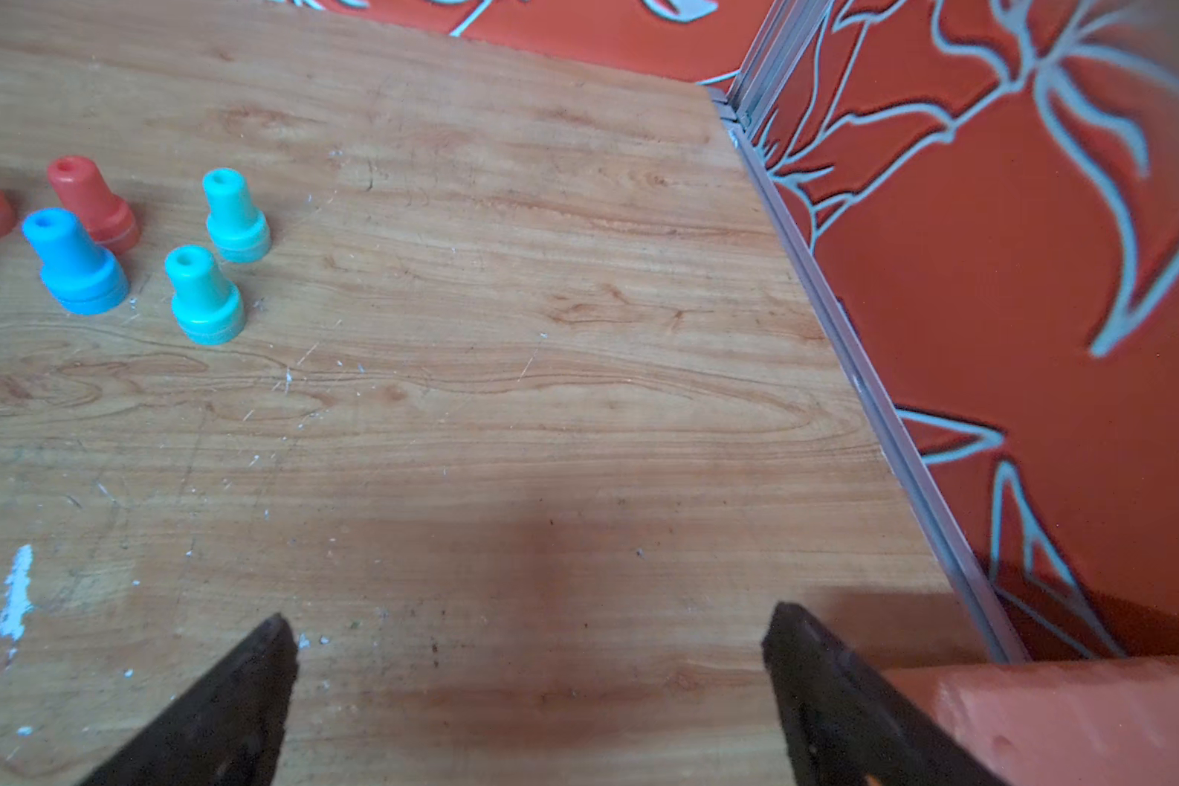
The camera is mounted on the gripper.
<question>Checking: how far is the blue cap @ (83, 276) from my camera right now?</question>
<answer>Looking through the camera, the blue cap @ (83, 276) is about 209 millimeters away.</answer>
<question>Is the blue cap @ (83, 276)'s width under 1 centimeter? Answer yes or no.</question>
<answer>no</answer>
